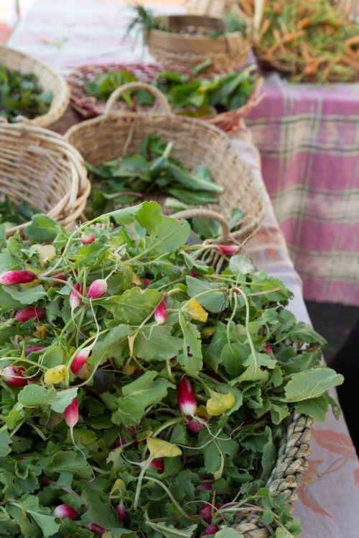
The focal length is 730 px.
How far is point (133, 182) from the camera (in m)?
1.433
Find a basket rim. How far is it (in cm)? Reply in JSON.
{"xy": [100, 104], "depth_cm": 167.8}
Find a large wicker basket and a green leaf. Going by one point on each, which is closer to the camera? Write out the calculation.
Large wicker basket: pixel (186, 148), depth ~ 151.0 cm
Green leaf: pixel (140, 397), depth ~ 90.5 cm
Compare the depths: 90.5 < 151.0
Answer: green leaf
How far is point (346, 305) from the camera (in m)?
2.158
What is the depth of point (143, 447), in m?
0.927
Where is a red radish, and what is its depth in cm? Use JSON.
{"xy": [187, 397], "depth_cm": 93.0}
